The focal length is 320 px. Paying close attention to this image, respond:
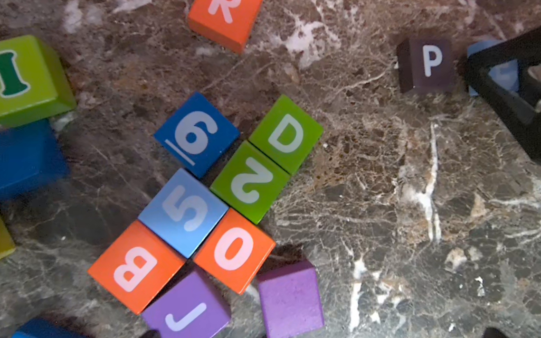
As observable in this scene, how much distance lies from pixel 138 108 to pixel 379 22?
0.15 meters

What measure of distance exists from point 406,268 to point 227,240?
110 mm

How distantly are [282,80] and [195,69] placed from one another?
47 mm

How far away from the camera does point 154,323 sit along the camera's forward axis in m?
0.16

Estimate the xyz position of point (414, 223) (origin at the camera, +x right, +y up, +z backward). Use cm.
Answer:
(9.1, -3.2, -19.1)

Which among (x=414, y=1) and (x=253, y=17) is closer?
(x=253, y=17)

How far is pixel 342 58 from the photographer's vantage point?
0.624ft

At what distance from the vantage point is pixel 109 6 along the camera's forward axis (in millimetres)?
179

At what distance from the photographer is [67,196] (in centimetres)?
17.3

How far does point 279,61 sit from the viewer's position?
18.6 centimetres

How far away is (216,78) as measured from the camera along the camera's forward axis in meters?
0.18

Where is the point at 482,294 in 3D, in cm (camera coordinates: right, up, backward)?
(14.1, -7.8, -19.3)

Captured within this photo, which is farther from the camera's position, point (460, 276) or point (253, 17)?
point (460, 276)

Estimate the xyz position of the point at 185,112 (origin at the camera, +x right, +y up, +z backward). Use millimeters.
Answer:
(-40, 26, -165)

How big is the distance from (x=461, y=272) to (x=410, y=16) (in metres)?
0.16

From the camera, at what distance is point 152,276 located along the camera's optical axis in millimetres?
160

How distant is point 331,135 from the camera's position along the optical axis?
0.19 metres

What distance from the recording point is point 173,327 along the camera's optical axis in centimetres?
16.0

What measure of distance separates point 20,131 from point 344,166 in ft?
0.53

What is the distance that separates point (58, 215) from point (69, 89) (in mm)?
57
